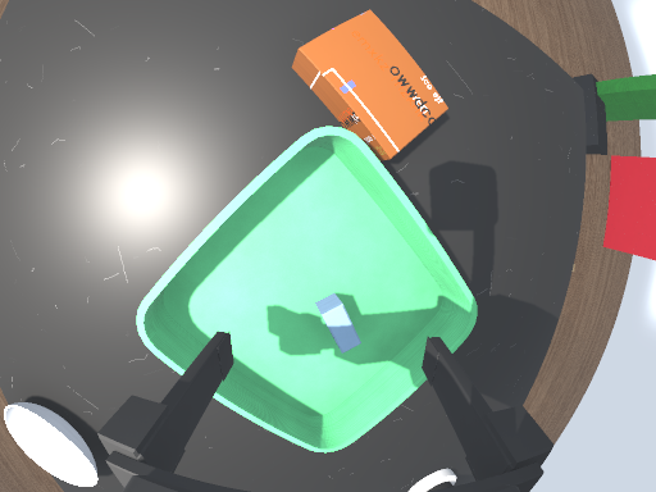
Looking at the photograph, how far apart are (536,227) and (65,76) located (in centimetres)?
50.0

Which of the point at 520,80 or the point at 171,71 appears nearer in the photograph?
the point at 171,71

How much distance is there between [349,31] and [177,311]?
0.236 m

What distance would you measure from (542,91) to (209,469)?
603 mm

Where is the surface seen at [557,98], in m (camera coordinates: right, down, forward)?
(0.313, -0.201, 0.254)

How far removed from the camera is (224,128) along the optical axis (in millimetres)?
176

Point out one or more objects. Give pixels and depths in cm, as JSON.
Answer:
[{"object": "block", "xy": [338, 322], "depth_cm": 19.5}, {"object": "tray", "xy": [297, 264], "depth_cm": 20.5}, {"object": "box", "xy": [369, 83], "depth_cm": 16.3}]

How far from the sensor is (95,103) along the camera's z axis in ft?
0.468

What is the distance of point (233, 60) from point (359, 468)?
0.446 m

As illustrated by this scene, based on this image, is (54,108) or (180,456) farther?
(54,108)

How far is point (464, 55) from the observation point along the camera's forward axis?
8.25 inches

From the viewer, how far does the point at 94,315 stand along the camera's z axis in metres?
0.172

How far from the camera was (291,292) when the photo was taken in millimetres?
208

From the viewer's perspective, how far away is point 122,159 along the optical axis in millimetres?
159

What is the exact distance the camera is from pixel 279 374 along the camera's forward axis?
0.220 meters

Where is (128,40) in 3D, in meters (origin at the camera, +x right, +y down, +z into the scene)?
(-0.155, -0.160, 0.138)

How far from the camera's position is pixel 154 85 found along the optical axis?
154mm

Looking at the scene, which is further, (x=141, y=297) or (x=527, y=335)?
(x=527, y=335)
